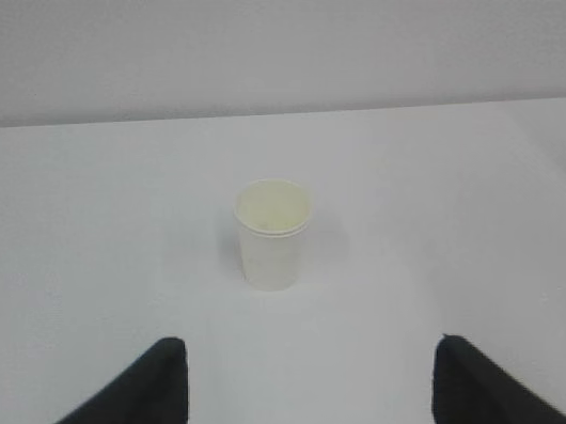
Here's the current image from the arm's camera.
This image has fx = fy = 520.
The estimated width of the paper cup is 55 mm.
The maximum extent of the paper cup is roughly 104 mm.
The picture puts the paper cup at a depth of 500 mm.
